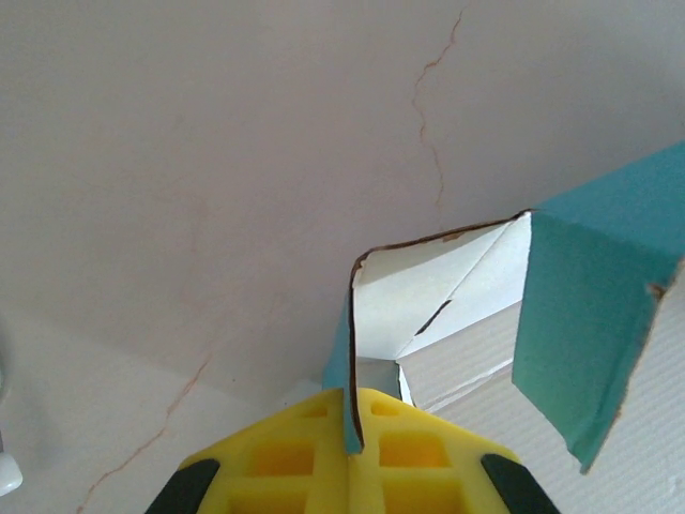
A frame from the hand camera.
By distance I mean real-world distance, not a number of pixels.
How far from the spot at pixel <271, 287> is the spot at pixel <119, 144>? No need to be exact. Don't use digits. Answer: Nine centimetres
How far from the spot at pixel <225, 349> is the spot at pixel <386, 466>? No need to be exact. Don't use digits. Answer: Twelve centimetres
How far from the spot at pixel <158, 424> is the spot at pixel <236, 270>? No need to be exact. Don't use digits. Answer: Seven centimetres
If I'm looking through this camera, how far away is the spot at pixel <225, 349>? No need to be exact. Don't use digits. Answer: Eighteen centimetres
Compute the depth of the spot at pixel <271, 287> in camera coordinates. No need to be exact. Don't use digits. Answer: Nineteen centimetres
